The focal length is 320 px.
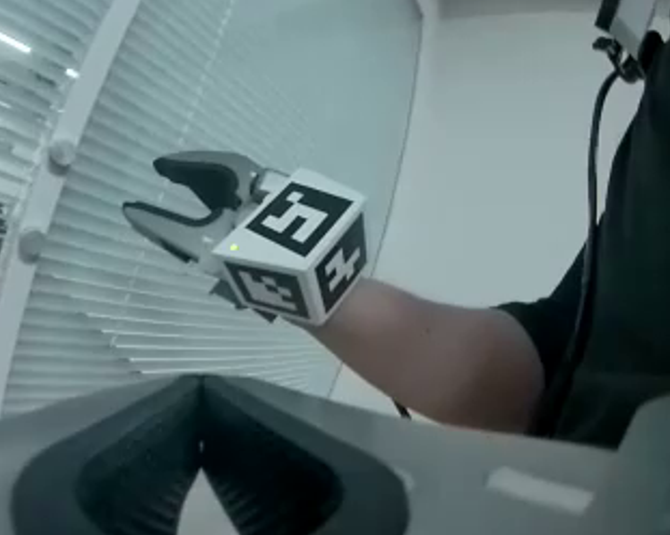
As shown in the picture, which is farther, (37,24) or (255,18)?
(255,18)

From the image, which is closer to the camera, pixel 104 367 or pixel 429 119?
pixel 104 367

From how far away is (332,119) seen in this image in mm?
695

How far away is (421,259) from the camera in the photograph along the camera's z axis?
1.09m

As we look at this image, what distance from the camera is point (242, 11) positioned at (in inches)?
16.25

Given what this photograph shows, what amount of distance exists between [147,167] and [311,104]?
0.39m

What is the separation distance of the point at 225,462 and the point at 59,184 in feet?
1.08

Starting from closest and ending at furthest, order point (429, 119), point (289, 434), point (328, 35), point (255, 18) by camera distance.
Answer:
point (289, 434), point (255, 18), point (328, 35), point (429, 119)

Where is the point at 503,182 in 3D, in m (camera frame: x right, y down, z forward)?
(0.567, -0.260, 1.095)

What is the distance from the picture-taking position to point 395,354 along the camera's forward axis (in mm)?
268

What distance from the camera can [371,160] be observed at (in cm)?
90.5

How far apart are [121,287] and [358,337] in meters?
0.31

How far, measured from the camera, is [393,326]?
26.6cm

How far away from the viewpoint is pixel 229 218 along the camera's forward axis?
24.1 centimetres

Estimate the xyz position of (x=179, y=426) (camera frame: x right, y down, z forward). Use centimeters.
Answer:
(-4.3, 5.1, 8.8)

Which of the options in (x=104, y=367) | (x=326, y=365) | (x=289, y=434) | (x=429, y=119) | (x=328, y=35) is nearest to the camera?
(x=289, y=434)

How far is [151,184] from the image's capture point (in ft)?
1.19

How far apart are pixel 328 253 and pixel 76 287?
0.32 m

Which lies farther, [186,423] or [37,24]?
[37,24]

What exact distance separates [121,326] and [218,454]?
373 mm

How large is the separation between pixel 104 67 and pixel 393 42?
0.93 meters

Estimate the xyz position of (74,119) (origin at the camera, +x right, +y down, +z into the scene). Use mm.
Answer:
(-265, -157, 243)

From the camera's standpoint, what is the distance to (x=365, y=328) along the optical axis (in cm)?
26.3
